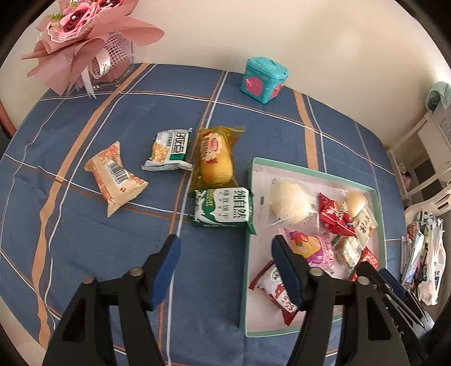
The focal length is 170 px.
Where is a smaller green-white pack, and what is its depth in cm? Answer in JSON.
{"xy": [168, 150], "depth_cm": 21.8}
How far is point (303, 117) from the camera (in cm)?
33.9
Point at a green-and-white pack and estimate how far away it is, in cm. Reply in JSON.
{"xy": [222, 208], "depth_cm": 18.6}
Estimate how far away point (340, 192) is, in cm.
27.6
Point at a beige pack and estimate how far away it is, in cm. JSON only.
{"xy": [115, 177], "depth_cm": 17.6}
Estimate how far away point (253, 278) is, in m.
0.19
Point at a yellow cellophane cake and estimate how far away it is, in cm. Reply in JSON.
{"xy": [215, 160], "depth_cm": 20.5}
